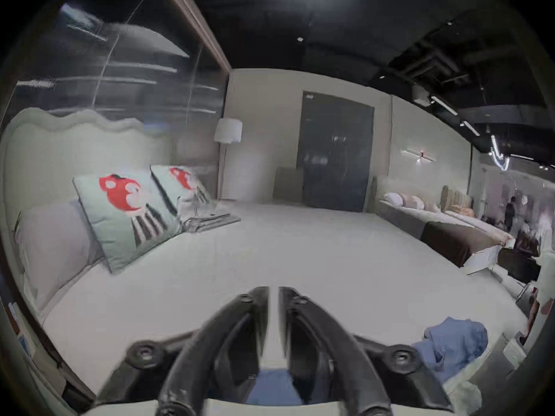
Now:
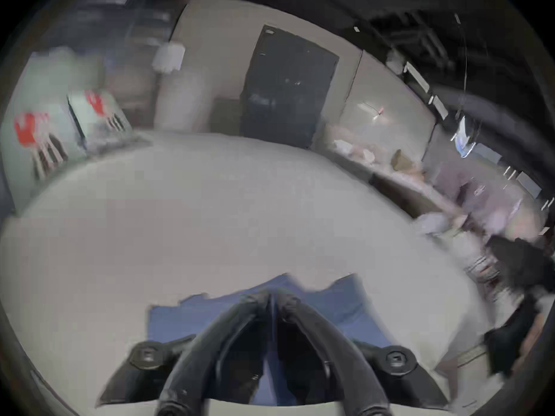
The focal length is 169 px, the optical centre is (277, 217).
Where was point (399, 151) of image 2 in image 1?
[445, 187]
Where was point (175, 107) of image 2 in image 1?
[238, 175]
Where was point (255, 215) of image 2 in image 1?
[358, 290]
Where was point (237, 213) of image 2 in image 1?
[346, 290]
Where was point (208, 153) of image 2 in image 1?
[295, 231]
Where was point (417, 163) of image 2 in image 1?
[464, 196]
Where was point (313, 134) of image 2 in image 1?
[365, 192]
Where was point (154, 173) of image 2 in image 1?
[264, 254]
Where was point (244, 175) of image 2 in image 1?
[335, 253]
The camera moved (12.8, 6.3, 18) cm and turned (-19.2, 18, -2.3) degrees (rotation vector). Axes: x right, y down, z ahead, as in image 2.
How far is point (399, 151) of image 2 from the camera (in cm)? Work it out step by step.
In image 1: (445, 187)
Lens distortion: too large to triangulate
Depth ~ 344.0 cm
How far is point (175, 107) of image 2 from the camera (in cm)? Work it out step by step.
In image 1: (238, 175)
Lens distortion: too large to triangulate
Depth ~ 190.8 cm
